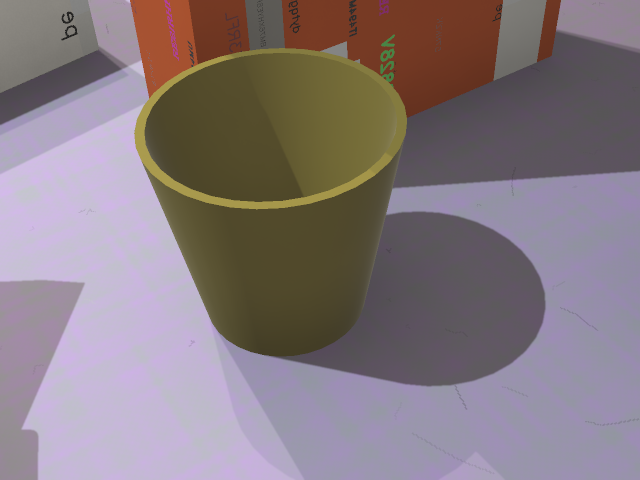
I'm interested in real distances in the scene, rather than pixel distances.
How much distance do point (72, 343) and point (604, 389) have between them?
179 millimetres

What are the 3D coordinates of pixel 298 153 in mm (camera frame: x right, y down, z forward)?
(-8, -31, 314)

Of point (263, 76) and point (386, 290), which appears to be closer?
point (263, 76)

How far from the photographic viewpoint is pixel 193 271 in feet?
0.921

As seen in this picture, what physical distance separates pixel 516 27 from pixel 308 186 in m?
0.145

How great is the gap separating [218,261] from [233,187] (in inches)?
2.37

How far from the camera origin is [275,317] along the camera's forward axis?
0.278 meters

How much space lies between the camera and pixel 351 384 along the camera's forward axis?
288 mm

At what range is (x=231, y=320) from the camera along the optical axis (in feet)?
0.944

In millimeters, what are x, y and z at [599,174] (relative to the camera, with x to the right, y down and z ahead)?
(115, -27, 362)

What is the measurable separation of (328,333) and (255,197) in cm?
6.1

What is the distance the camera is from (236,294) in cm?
27.2

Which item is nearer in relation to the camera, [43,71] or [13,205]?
[13,205]

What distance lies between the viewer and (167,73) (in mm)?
347

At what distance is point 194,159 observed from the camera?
29.8 centimetres

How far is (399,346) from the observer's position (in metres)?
0.299

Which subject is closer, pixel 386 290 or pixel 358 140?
pixel 358 140
